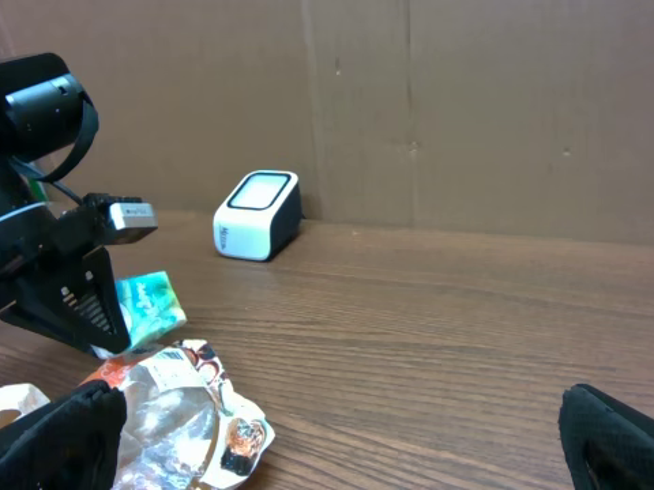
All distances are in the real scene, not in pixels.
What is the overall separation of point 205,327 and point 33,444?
40.7 cm

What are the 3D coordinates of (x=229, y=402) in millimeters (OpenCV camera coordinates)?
(-68, 111, 316)

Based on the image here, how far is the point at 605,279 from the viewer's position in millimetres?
470

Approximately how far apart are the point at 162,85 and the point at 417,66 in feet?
1.411

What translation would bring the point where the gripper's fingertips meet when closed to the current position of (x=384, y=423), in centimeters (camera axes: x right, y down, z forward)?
(3.8, 9.8, 23.1)

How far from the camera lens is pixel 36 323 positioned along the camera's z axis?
1.056 feet

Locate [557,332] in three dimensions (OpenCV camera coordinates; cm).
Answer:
(21.5, 8.2, 39.9)

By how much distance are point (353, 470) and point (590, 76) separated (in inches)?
19.09

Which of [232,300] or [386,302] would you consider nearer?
[386,302]

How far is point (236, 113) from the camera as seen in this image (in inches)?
27.67

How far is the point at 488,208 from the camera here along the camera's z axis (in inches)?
23.48

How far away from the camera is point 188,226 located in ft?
2.427

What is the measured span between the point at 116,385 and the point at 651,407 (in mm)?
378

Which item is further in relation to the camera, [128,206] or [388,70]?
[388,70]

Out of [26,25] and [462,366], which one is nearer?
[462,366]

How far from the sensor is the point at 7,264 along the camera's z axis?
30.0cm

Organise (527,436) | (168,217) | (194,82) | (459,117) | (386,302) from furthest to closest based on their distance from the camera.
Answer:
(168,217)
(194,82)
(459,117)
(386,302)
(527,436)

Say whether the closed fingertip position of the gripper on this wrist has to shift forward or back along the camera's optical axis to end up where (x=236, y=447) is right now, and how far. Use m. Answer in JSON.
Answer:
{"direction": "forward", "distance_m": 0.193}

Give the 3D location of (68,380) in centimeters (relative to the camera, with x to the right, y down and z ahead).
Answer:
(-23.3, 12.3, 41.0)

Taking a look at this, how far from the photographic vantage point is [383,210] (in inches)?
26.13

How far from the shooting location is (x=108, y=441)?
89mm

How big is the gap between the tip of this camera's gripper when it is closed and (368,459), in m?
0.235

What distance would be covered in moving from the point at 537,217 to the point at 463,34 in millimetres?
251

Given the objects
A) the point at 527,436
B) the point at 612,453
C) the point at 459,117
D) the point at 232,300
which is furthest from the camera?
the point at 459,117

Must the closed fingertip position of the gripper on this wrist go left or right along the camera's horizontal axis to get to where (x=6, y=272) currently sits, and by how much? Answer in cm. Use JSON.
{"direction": "left", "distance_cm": 21.7}

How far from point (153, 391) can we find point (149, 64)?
2.024 ft

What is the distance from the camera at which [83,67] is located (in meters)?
0.801
